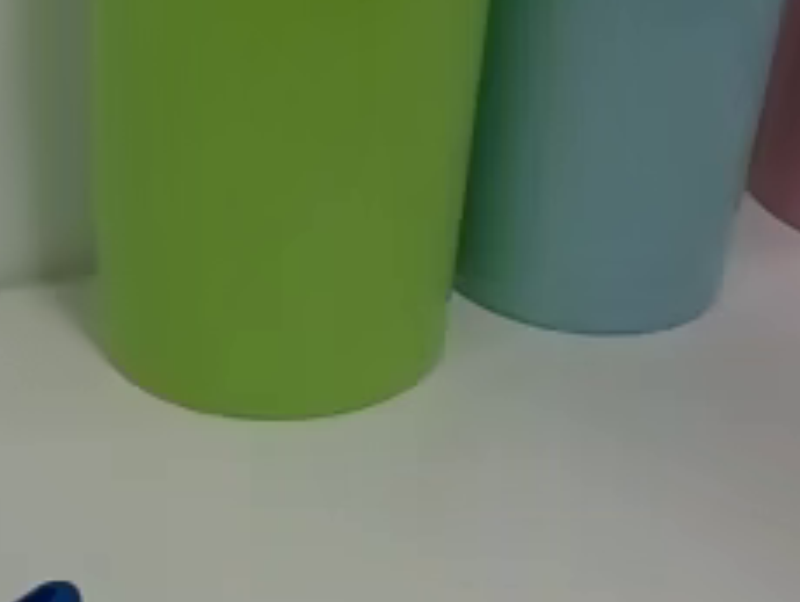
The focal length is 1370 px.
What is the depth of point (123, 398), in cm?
52.8
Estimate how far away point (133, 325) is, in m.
0.53
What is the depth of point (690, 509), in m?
0.51
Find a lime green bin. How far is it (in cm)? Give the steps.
Location: (283, 46)
Edge pixels: (95, 99), (474, 99)
Span in pixels = 474 - 95 = 379 px
Real span: about 13.8 cm
Distance from the camera = focal length * real span / span in pixels = 1370 * 13.8 / 379 = 49.9 cm
